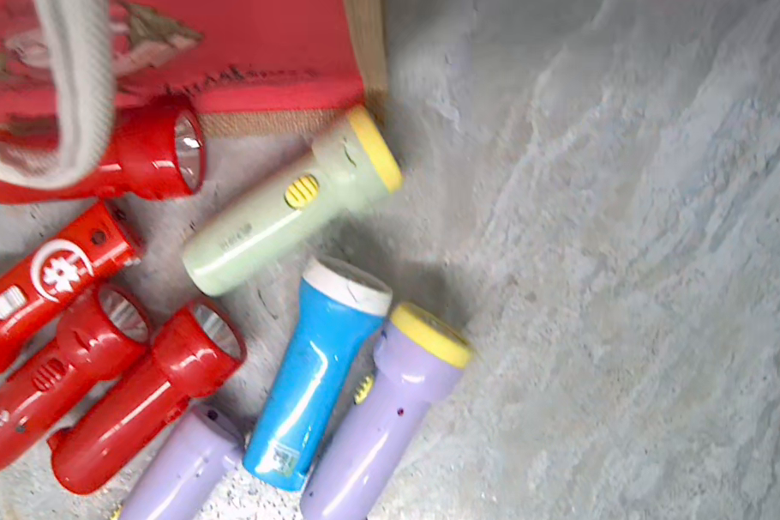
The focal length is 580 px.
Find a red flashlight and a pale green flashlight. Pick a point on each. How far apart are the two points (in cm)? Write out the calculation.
Red flashlight: pixel (196, 353), depth ≈ 30.2 cm
Pale green flashlight: pixel (345, 173), depth ≈ 29.2 cm
Offset across the image ≈ 11.5 cm
Depth offset = 30.2 - 29.2 = 1.0 cm
Distance = √(offset across the image² + depth offset²) = √(11.5² + 1.0²) = 11.5 cm
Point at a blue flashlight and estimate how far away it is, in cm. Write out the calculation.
Location: (345, 299)
Opposite edges: (264, 481), (355, 269)
Span in the image = √((355 - 264)² + (481 - 269)²) = 231 px
Actual span ≈ 11.7 cm
Distance from the camera = focal length × actual span / span in the image = 580 × 11.7 / 231 = 29.4 cm
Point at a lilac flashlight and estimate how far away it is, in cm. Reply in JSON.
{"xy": [419, 353], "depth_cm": 28.9}
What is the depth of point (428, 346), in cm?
28.9
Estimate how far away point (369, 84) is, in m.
0.294
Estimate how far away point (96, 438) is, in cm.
31.3
